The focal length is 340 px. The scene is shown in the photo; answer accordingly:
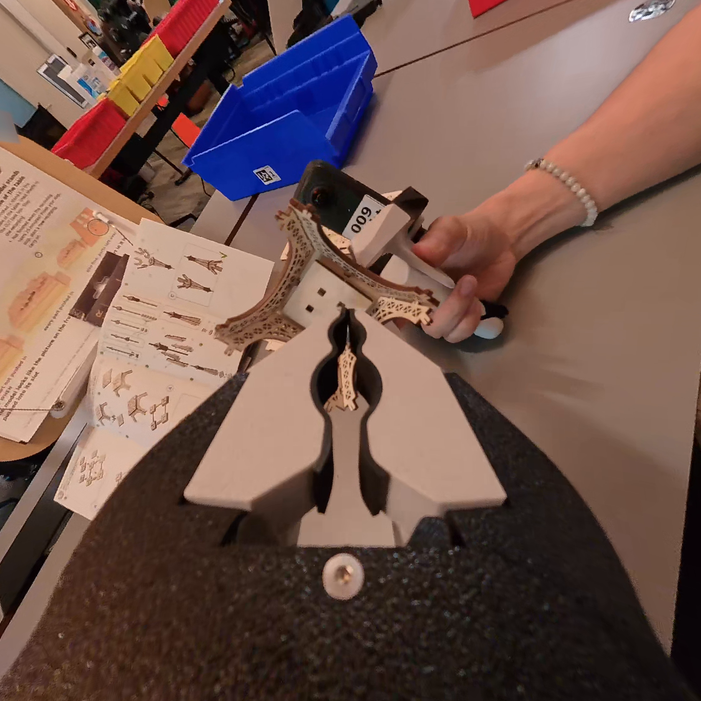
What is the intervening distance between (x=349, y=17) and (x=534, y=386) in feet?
1.917

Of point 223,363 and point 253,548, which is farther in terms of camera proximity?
point 223,363

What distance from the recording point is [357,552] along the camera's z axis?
5.3cm

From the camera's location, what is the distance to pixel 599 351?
9.22 inches

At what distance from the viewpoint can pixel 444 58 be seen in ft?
1.637

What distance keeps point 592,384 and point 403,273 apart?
14.8 cm

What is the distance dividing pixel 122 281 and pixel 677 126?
525mm

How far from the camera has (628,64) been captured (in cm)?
32.8

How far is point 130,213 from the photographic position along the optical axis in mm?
440

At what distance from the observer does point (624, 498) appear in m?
0.196

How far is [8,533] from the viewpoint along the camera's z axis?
1.702ft

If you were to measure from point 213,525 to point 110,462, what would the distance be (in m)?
0.421

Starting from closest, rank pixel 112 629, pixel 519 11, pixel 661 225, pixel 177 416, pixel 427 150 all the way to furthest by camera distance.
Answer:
pixel 112 629
pixel 661 225
pixel 177 416
pixel 427 150
pixel 519 11

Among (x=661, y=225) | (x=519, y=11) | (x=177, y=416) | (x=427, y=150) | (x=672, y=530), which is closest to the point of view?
(x=672, y=530)

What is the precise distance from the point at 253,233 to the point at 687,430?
1.823ft

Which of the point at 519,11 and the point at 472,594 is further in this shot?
the point at 519,11

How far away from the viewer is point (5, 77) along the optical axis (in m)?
4.509

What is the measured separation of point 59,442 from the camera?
56.5cm

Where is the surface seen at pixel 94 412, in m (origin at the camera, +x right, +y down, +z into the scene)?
(-0.304, 0.074, 0.394)

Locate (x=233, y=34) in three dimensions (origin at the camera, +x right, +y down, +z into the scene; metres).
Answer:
(-1.619, -4.342, 4.529)

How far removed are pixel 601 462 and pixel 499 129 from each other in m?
0.356

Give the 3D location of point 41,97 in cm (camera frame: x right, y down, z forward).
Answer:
(-448.1, -366.8, 475.4)
